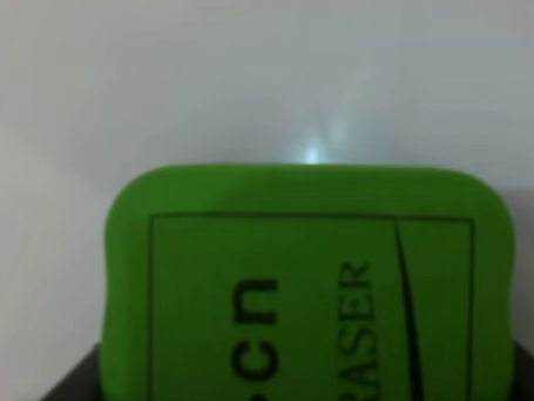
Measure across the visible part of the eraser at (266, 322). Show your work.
True size: about 5.4 cm
Edge pixels: (103, 322), (509, 322)
Apparent size = 509 - 103 = 406 px
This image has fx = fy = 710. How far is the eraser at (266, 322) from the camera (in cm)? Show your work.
Depth = focal length * true size / apparent size = 710 * 5.4 / 406 = 9.4 cm
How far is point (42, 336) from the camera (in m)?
0.14
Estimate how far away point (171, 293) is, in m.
0.09
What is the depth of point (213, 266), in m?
0.09
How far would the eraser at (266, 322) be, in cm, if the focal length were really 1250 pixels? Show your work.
Depth = focal length * true size / apparent size = 1250 * 5.4 / 406 = 16.6 cm
